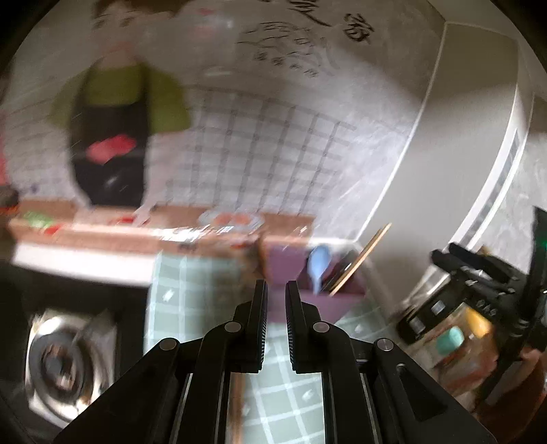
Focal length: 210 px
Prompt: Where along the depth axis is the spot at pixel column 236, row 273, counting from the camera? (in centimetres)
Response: 40.2 cm.

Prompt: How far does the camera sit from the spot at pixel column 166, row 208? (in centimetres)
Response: 32.7 cm.

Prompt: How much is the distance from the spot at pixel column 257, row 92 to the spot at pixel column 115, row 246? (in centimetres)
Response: 37.5 cm.

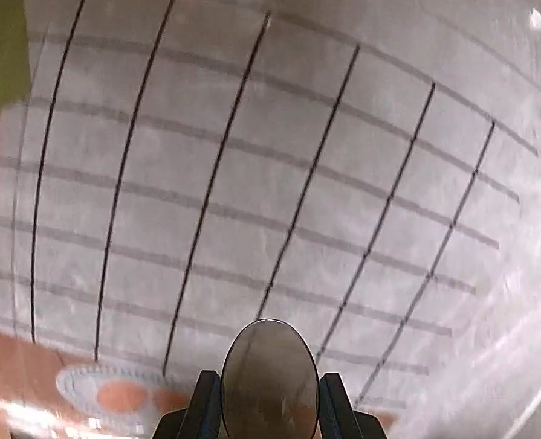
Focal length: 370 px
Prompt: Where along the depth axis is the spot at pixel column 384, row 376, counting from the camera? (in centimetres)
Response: 20.6 cm.

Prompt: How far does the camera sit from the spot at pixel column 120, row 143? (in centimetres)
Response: 15.2 cm.

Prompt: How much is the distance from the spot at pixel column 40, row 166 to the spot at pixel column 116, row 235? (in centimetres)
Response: 5.1 cm.

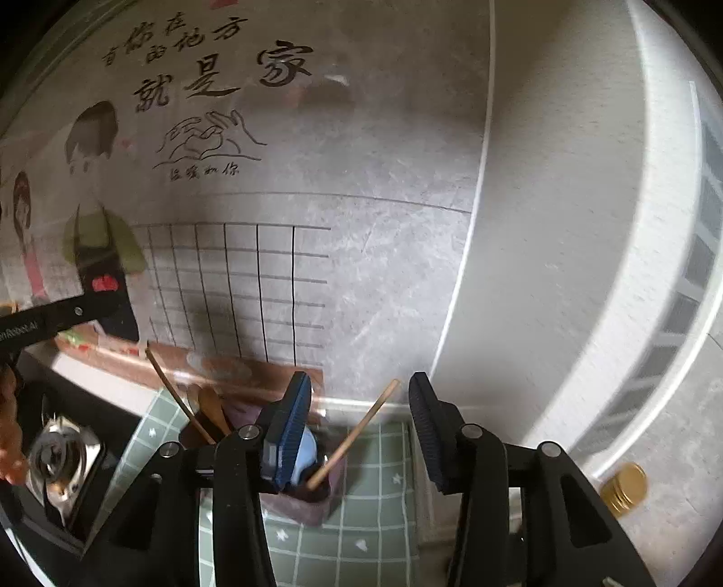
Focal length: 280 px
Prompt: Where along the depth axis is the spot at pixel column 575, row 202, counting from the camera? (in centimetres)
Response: 11.0 cm.

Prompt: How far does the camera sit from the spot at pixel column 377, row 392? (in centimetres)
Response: 39.2 cm.

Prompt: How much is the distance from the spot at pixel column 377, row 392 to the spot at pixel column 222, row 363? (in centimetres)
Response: 23.6 cm.

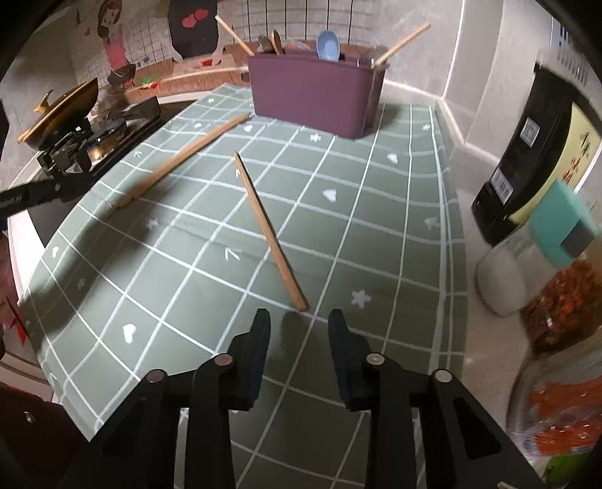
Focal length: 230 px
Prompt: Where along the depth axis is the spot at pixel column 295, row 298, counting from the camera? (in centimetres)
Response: 15.3 cm.

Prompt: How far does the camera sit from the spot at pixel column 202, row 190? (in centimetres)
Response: 21.8 cm.

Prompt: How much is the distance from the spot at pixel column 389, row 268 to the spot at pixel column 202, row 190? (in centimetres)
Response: 19.2 cm.

